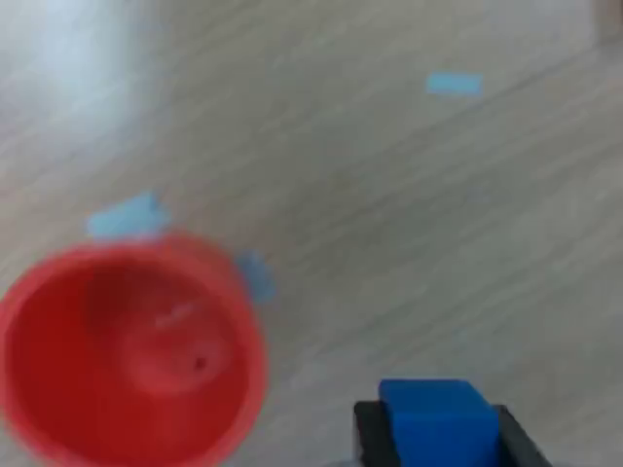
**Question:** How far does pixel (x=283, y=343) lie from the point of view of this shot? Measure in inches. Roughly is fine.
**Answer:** 11 in

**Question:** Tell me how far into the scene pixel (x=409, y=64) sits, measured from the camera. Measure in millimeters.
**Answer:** 263 mm

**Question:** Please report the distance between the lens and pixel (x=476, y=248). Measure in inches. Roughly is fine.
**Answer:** 11 in

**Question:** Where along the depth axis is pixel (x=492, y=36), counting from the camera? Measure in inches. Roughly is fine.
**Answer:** 10 in

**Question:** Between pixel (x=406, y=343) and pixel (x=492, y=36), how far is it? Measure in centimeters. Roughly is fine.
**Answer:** 15 cm

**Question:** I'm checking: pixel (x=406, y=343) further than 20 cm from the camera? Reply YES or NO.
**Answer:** YES

